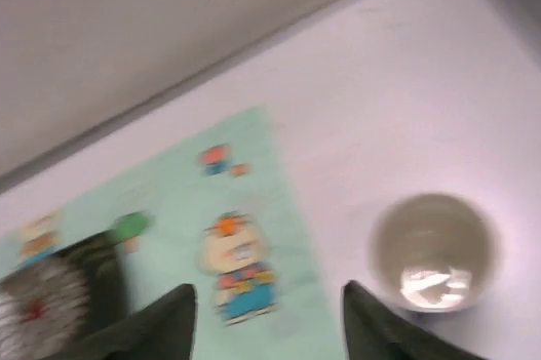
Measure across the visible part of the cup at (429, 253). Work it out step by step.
True span ≈ 7.7 cm
Edge pixels: (371, 253), (497, 253)
Apparent span = 497 - 371 = 126 px
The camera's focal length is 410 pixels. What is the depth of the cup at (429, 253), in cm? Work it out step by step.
Distance = focal length × true span / apparent span = 410 × 7.7 / 126 = 25.1 cm
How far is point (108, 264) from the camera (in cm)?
45.4
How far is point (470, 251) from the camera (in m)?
0.256
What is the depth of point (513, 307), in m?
0.321
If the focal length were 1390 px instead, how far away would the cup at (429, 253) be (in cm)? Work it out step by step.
Distance = focal length × true span / apparent span = 1390 × 7.7 / 126 = 84.9 cm
